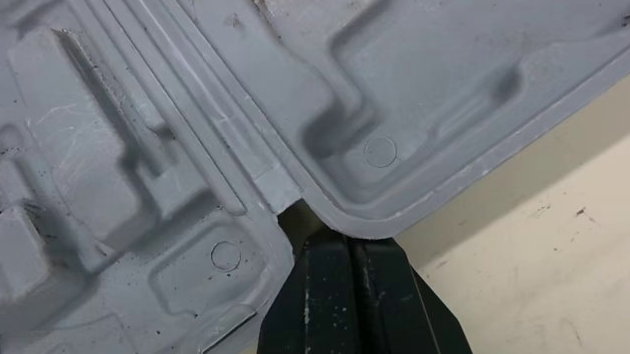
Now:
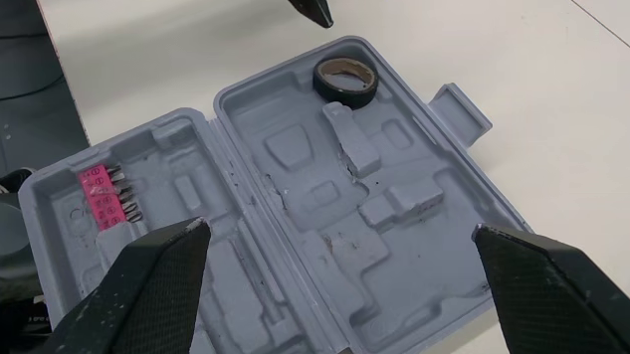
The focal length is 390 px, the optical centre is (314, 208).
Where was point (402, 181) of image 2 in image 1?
out of view
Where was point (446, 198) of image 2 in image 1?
out of view
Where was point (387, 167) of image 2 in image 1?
out of view
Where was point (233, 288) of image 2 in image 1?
[65, 118]
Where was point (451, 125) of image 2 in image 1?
out of view
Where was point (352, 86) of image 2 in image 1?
out of view
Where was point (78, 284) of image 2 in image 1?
out of view
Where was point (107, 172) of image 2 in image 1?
out of view
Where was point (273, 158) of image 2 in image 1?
out of view
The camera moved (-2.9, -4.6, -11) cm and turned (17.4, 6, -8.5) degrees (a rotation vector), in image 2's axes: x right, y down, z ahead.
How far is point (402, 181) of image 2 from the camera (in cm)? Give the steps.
Same point in image 1: out of view, so can't triangulate
Depth by eye ~ 23.8 cm
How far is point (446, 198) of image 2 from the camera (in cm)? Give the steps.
Same point in image 1: out of view, so can't triangulate
Depth by eye ~ 23.4 cm
